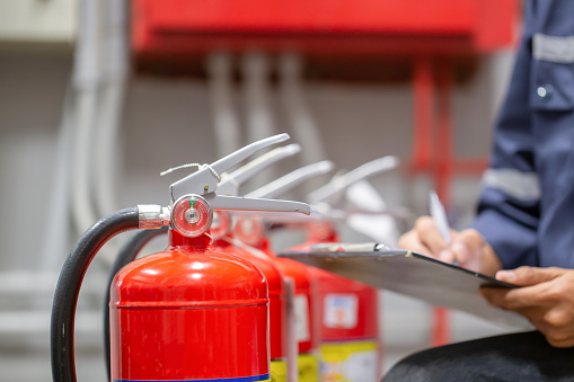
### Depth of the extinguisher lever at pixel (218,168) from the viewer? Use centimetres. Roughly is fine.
111

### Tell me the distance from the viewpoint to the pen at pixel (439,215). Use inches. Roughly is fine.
53

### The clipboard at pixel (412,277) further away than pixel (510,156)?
Nope

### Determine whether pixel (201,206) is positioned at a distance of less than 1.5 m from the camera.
Yep

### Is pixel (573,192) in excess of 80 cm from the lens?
Yep

